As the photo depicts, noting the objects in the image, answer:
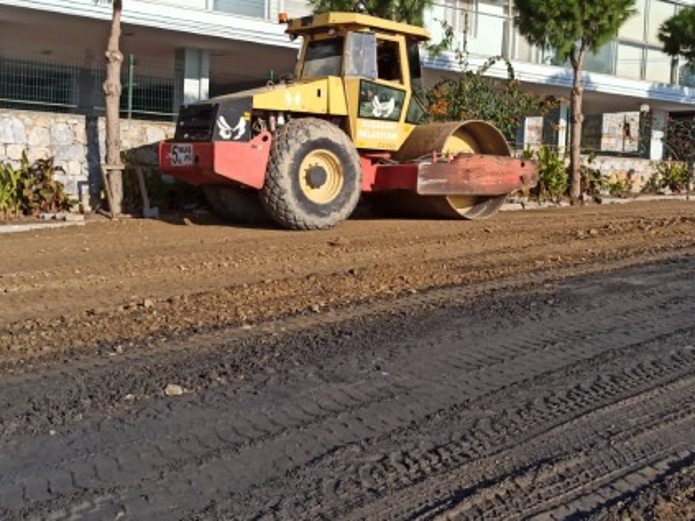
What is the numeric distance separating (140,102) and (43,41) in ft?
15.5

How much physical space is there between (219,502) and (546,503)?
137 centimetres

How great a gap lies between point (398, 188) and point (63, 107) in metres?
8.29

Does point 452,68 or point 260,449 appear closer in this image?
point 260,449

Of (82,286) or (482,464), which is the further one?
(82,286)

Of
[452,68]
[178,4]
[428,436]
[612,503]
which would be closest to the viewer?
[612,503]

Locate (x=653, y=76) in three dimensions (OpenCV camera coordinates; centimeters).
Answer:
(922, -555, 2813)

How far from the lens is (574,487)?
4.12 m

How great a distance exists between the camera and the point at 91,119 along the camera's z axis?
15880 mm

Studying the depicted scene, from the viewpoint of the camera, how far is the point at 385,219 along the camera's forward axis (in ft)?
48.4

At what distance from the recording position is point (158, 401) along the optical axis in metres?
5.23

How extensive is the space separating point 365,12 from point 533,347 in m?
12.7

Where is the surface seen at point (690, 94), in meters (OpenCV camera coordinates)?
(10.55, -5.10, 28.62)

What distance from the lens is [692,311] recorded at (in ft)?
24.7

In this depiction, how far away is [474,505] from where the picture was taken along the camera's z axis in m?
3.93

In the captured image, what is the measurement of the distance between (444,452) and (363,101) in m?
9.39

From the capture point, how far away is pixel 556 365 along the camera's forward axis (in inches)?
236

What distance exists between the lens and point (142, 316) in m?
7.37

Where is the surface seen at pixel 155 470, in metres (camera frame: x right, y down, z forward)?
(-0.86, 0.94, 4.30)

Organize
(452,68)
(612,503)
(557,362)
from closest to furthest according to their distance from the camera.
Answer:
(612,503) < (557,362) < (452,68)

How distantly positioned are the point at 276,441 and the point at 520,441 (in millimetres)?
1197

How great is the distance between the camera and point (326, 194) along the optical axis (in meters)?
13.0
